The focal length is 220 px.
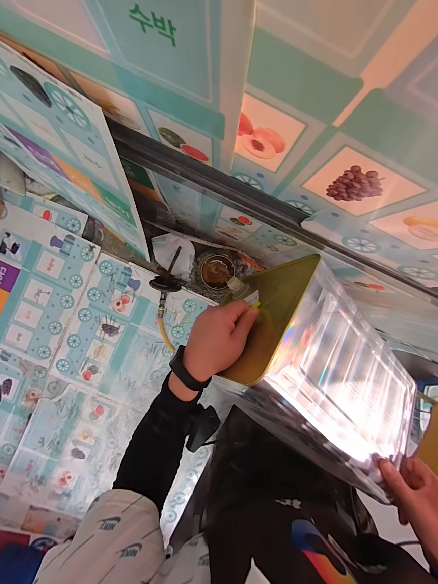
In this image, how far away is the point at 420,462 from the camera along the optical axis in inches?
14.23

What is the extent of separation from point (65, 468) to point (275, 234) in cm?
88.9

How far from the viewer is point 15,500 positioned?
663 millimetres

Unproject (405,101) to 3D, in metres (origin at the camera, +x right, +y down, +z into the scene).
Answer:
(0.081, -0.082, 0.095)

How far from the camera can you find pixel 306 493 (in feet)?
1.29

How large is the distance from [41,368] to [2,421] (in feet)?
0.68

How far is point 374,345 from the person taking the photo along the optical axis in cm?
37.9

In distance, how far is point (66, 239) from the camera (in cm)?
61.2

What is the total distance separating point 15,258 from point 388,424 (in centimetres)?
94.0

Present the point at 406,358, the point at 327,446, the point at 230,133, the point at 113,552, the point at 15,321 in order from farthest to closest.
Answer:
1. the point at 406,358
2. the point at 15,321
3. the point at 327,446
4. the point at 113,552
5. the point at 230,133

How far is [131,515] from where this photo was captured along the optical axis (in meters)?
0.27

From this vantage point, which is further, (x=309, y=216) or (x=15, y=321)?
(x=15, y=321)

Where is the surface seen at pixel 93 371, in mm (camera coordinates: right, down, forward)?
(-368, 235, 644)

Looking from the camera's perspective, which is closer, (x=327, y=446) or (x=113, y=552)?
(x=113, y=552)

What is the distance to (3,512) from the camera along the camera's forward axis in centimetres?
66.3

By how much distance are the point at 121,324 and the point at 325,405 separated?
1.805 feet

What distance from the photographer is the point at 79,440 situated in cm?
65.8

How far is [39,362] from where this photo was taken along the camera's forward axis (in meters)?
0.64

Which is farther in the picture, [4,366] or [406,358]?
[406,358]

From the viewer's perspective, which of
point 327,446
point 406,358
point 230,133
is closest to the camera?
point 230,133

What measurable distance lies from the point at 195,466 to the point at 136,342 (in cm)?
43.4

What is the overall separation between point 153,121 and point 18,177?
0.62m

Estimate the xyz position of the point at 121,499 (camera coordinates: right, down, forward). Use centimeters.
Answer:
(-12.6, 26.8, 28.3)
